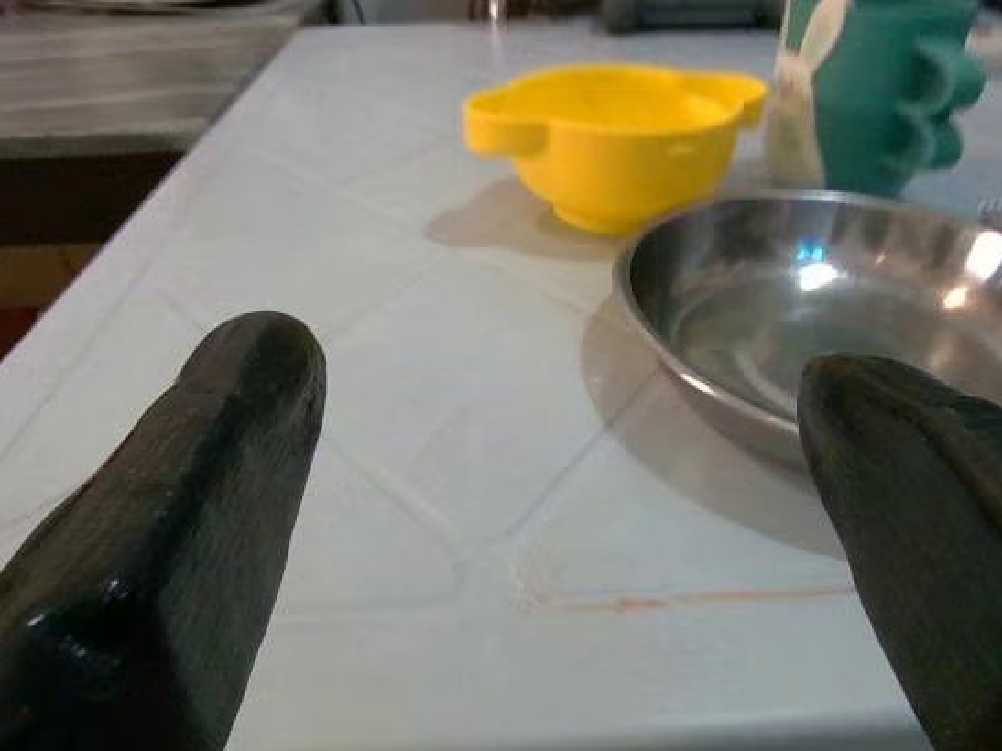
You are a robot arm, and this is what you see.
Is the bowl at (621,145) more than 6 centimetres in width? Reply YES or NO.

YES

